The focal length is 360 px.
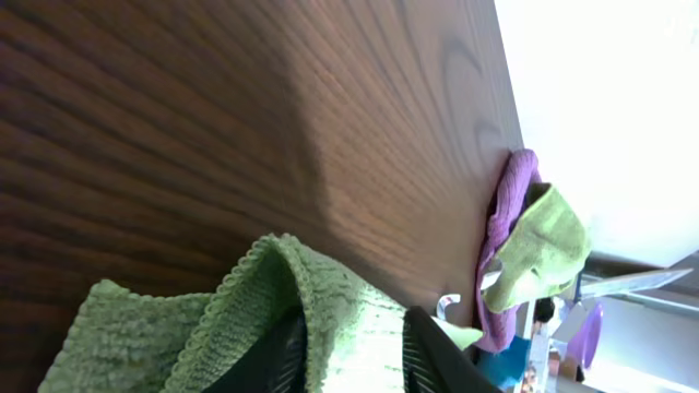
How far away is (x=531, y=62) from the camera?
1.241ft

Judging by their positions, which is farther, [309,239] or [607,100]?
[607,100]

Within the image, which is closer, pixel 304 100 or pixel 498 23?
pixel 304 100

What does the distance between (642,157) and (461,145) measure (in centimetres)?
44.4

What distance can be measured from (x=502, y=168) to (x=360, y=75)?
0.334 meters

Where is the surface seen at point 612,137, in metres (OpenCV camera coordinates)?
(0.366, -0.085, 0.497)

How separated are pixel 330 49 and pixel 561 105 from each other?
1.386 ft

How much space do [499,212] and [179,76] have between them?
1.176ft

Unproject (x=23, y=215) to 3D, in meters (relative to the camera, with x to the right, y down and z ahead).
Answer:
(-0.059, 0.003, 0.063)

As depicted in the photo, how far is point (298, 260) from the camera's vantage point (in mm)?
102

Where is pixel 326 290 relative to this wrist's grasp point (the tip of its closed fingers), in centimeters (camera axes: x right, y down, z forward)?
(-0.7, -0.6, 1.1)

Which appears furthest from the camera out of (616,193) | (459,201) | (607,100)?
(616,193)

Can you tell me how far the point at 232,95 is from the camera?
95 mm

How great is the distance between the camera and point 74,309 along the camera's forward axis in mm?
71

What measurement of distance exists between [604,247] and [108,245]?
53.03 inches

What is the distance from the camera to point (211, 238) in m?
0.096

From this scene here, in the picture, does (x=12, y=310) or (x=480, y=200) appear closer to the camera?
(x=12, y=310)

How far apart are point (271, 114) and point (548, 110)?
0.455 meters

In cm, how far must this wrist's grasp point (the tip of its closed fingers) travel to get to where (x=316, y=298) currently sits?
1.2

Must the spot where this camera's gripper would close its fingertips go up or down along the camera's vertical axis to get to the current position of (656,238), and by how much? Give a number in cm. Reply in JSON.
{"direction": "down", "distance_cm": 7.7}

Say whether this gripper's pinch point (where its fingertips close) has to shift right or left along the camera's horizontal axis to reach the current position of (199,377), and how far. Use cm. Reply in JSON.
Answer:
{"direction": "left", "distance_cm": 3.8}

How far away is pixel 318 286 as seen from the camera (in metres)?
0.104

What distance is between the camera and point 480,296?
380mm

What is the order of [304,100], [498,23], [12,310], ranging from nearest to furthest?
[12,310] < [304,100] < [498,23]

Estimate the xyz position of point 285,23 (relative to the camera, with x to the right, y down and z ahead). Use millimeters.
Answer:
(-21, -53, 108)

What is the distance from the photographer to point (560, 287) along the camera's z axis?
49.8 cm

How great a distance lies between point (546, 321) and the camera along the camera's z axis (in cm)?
118.5
